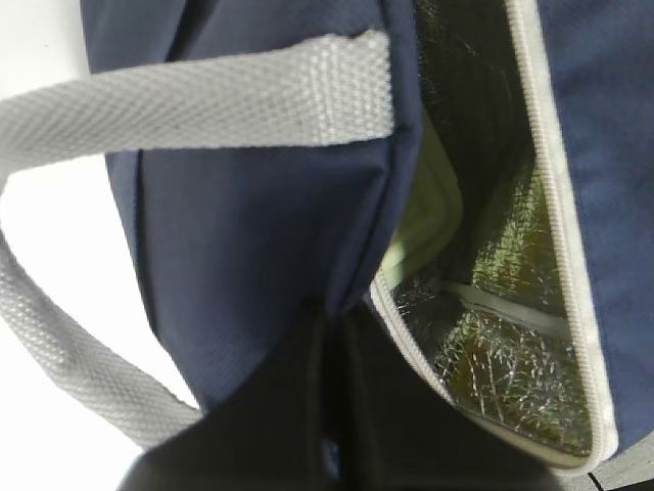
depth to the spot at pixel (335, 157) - 4.3 inches.
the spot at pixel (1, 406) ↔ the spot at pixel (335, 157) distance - 10.9 inches.
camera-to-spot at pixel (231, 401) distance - 2.9 inches.
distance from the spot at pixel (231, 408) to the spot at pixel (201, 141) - 2.3 inches.
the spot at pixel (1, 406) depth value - 11.1 inches.
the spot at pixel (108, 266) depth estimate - 11.3 inches.
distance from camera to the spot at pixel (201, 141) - 4.2 inches.
